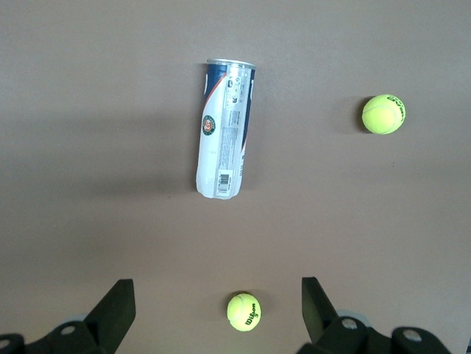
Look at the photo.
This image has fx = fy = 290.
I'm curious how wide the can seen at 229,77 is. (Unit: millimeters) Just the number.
72
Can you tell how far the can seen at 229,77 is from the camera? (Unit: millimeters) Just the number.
406
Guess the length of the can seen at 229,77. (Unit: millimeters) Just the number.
207
